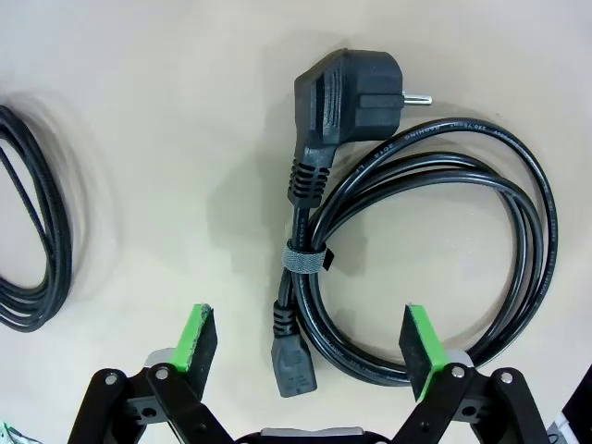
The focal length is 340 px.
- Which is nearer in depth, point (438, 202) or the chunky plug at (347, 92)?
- That's the chunky plug at (347, 92).
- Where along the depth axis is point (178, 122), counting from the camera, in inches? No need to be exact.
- Close to 6 inches.
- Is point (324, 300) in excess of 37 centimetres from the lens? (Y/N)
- N.
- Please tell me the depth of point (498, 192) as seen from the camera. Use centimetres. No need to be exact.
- Close to 15 centimetres.
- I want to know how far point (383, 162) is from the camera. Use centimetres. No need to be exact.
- Its depth is about 15 centimetres.
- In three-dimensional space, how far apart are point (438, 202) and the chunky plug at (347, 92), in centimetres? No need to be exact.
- It comes to 8 centimetres.
